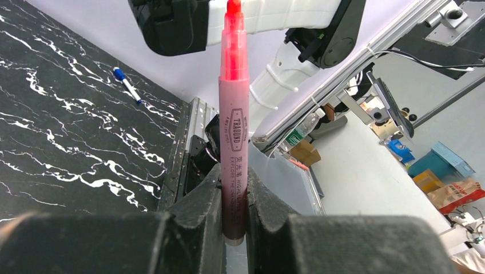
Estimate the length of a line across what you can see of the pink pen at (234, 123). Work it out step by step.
Real span ≈ 1.1 cm
Edge pixels: (221, 123), (247, 123)
Apparent span = 247 − 221 = 26 px
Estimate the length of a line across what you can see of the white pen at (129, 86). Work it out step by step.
Real span ≈ 10.8 cm
Edge pixels: (113, 68), (141, 101)
Apparent span = √((141 − 113)² + (101 − 68)²) = 43 px
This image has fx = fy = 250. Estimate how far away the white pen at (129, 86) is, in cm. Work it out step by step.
Depth = focal length × real span / apparent span = 250 × 10.8 / 43 = 62.8 cm
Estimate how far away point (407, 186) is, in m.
2.057
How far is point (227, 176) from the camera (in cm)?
10.6
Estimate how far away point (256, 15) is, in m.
0.279
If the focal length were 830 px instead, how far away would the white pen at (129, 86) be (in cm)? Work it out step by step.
Depth = focal length × real span / apparent span = 830 × 10.8 / 43 = 208.5 cm
